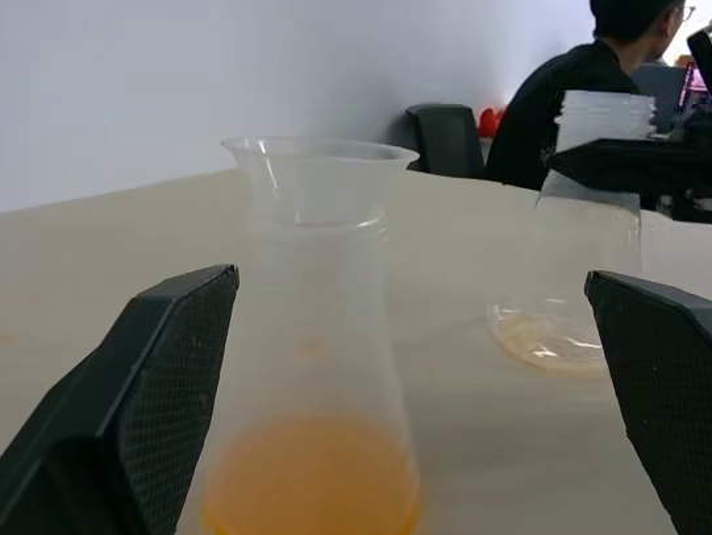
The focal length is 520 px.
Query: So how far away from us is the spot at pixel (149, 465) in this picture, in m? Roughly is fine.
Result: 0.07m or so.
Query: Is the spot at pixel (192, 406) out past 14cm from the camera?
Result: nope
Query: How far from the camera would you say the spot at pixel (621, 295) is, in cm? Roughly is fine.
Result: I'd estimate 9cm.
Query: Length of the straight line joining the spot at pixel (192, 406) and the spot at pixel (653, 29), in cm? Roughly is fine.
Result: I'd say 115cm.
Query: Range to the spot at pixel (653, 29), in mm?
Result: About 946mm.
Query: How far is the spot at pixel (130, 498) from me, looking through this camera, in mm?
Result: Roughly 63mm.
